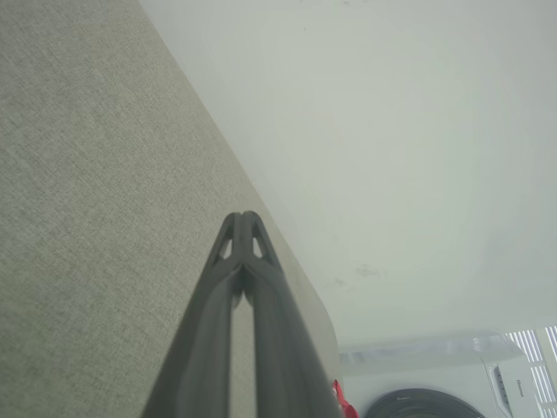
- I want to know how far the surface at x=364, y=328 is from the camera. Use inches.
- 45.8 in
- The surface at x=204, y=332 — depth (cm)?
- 6.1 cm
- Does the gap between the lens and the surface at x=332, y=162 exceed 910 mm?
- no
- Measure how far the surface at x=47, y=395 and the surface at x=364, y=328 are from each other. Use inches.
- 46.7 in
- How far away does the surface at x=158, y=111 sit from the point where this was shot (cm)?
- 28.0 cm
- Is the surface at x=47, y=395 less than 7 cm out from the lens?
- no
